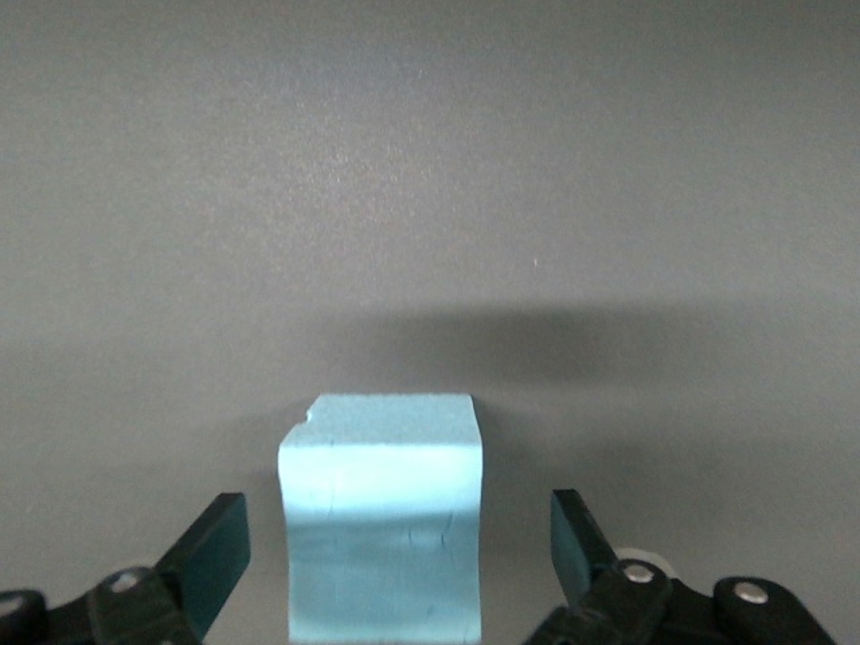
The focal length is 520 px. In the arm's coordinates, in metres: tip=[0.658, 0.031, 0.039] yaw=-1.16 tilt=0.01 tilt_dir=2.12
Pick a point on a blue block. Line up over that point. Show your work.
Blue block: pixel (382, 518)
Where the gripper would land: (401, 525)
Gap right in the image ≈ -0.003 m
Gap up in the image ≈ 0.013 m
Image right, in the arm's axes = (cos(yaw), sin(yaw)) = (cos(-1.16), sin(-1.16)) = (0.399, -0.917)
Image up, in the arm's axes = (-sin(yaw), cos(yaw)) = (0.917, 0.399)
Move = gap right × image right + gap up × image up = -0.003 × (0.399, -0.917) + 0.013 × (0.917, 0.399) = (0.011, 0.008) m
New position = tip + move = (0.658, 0.031) + (0.011, 0.008) = (0.669, 0.039) m
Distance to move = √(0.011² + 0.008²) = 0.014 m
Already lined up (within 0.02 m)? 0.014 < 0.02, so yes
